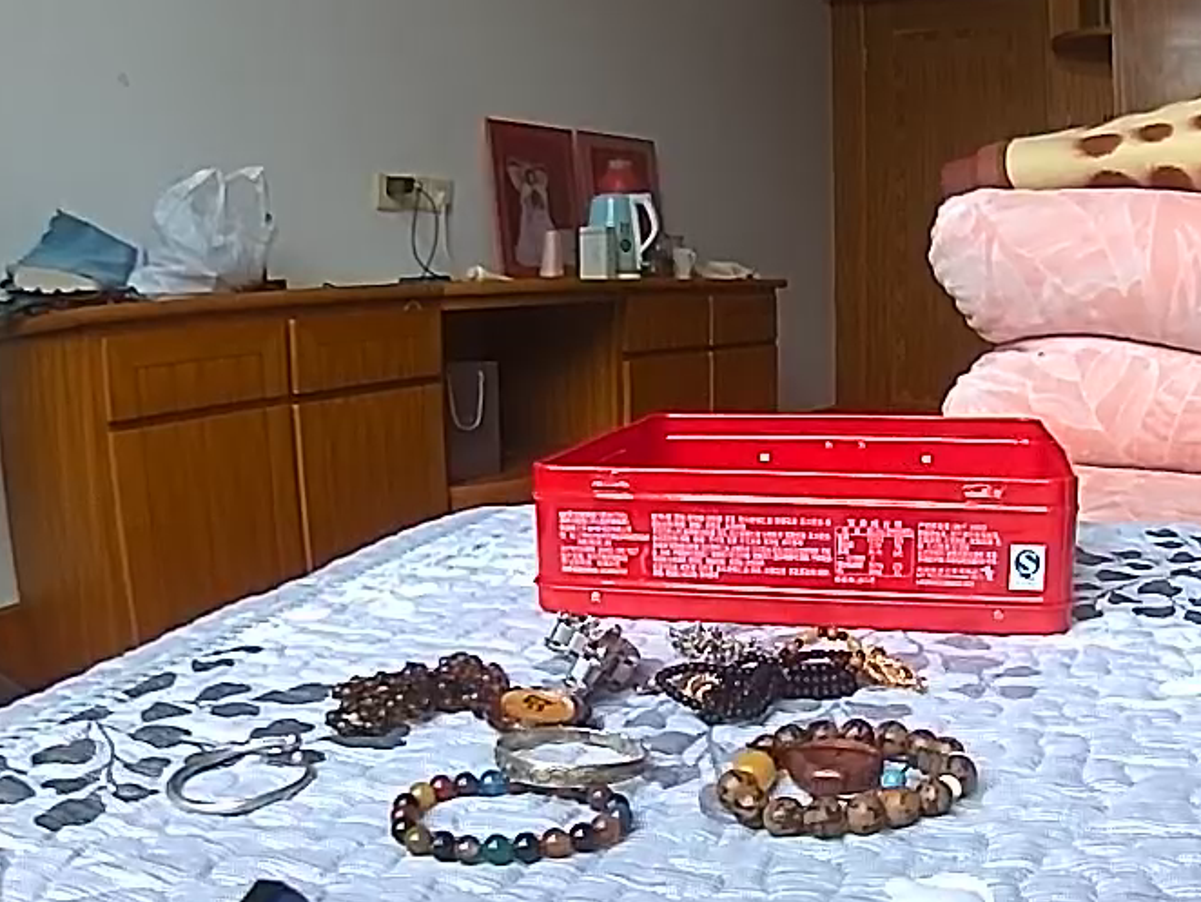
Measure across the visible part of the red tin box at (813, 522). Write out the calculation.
Actual size: about 23.8 cm
Endpoints: (535, 515), (1074, 529)
Apparent size = sqrt((1074 - 535)^2 + (529 - 515)^2) = 539 px
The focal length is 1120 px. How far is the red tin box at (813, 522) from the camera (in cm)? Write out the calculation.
Depth = focal length * actual size / apparent size = 1120 * 23.8 / 539 = 49.5 cm
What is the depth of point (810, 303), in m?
4.423
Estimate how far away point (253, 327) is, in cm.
172.6
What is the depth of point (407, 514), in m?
2.094
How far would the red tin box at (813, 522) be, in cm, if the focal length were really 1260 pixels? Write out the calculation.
Depth = focal length * actual size / apparent size = 1260 * 23.8 / 539 = 55.6 cm
